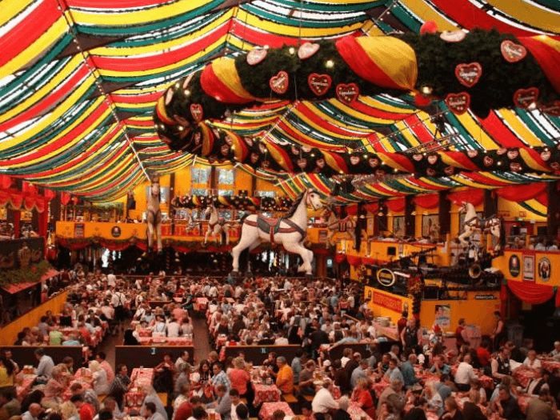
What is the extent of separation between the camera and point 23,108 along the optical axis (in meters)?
8.52

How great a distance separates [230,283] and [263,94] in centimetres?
1376

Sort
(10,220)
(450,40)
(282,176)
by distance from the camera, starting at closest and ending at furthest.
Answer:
(450,40) → (10,220) → (282,176)

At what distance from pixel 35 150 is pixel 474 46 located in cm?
1020

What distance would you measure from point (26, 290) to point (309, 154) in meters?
11.8

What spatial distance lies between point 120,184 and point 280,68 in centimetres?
2350

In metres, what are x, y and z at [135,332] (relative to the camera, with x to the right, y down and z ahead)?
(-2.44, 2.07, 10.31)

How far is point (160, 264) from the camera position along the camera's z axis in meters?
29.5

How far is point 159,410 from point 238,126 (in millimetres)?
13754

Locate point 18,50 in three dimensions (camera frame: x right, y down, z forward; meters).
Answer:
(-2.77, -1.69, 6.47)

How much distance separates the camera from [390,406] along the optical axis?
5.88 meters

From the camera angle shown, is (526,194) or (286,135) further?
(286,135)

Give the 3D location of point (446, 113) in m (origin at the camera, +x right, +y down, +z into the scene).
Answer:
(3.52, -2.04, 12.85)

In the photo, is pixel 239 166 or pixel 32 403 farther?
pixel 239 166

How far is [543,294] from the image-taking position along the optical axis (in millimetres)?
12664

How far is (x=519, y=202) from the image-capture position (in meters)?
17.7

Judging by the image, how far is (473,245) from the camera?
50.3 ft

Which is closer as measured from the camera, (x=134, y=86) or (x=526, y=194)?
(x=134, y=86)

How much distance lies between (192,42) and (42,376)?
17.1 ft

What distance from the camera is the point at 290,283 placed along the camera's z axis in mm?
20000

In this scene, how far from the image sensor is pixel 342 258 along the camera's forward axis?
2700 centimetres

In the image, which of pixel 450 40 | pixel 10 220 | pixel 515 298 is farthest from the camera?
pixel 10 220

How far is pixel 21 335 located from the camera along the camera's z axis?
990cm
